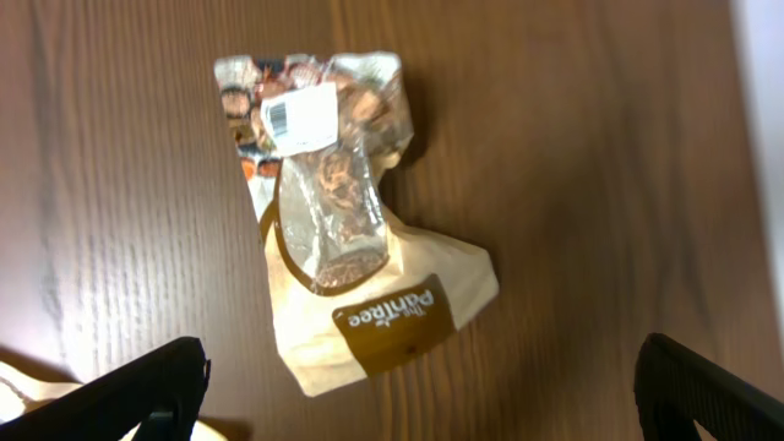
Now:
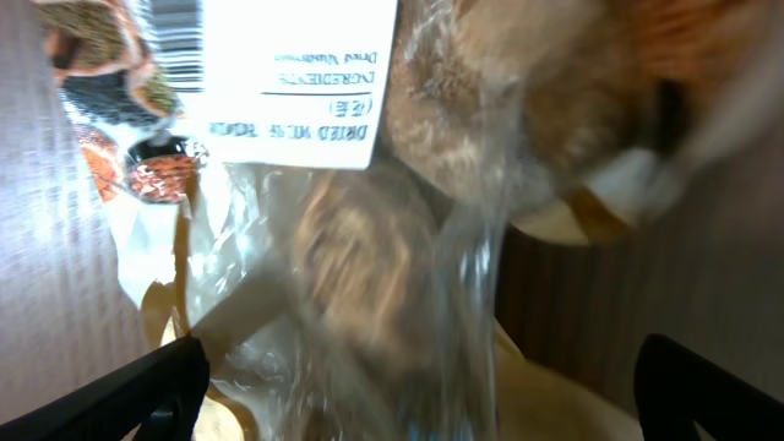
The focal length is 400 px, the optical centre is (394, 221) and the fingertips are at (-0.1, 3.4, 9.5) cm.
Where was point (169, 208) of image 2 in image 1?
[272, 179]
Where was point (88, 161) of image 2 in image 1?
[245, 168]
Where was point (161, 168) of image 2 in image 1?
[269, 167]
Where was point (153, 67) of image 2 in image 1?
[264, 137]
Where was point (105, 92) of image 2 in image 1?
[250, 147]
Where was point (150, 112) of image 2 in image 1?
[264, 150]
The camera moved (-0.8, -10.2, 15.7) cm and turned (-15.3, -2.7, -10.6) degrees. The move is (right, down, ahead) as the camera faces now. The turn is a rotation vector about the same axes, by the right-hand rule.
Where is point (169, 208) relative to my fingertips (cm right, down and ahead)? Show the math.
Same point in image 1: (272, 179)
Lens distortion: small
Corrected for the turn = (272, 179) rotated by (15.3, 2.7, 10.6) degrees = (305, 45)
Shift in y = 45 - 208 = -163 px
Pixels from centre = 45 - 221 = -176 px
Depth = (focal length * move down - pixels from centre * move ahead) / shift = (400 * (-10.2) - (-176) * 15.7) / (-163) = (-4080 - (-2763.2)) / (-163) = -1316.8 / (-163) = 8.1 cm
Right of the camera = (x - centre x) * depth / focal length = (169 - 394) * 8.1 / 400 = -4.6 cm
Down from the camera = (y - centre y) * depth / focal length = (208 - 221) * 8.1 / 400 = -0.3 cm
From the fingertips = (right, down, depth) - fingertips = (-4.6, -0.3, 8.1) - (-0.1, 3.4, 9.5) = (-4.5, -3.7, -1.4) cm
Is that point where the fingertips would close? no
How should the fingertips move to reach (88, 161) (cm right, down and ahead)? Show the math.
Same point in image 1: (245, 168)
Lens distortion: small
Corrected for the turn = (245, 168) rotated by (15.3, 2.7, 10.6) degrees = (278, 27)
Shift in x = 278 - 88 = 190 px
Pixels from centre = 278 - 394 = -116 px
Depth = (focal length * move right - pixels from centre * move ahead) / shift = (400 * (-0.8) - (-116) * 15.7) / 190 = (-320 - (-1821.2)) / 190 = 1501.2 / 190 = 7.9 cm
Right of the camera = (x - centre x) * depth / focal length = (88 - 394) * 7.9 / 400 = -6.0 cm
Down from the camera = (y - centre y) * depth / focal length = (161 - 221) * 7.9 / 400 = -1.2 cm
From the fingertips = (right, down, depth) - fingertips = (-6.0, -1.2, 7.9) - (-0.1, 3.4, 9.5) = (-5.9, -4.6, -1.6) cm
Is that point where the fingertips would close? no
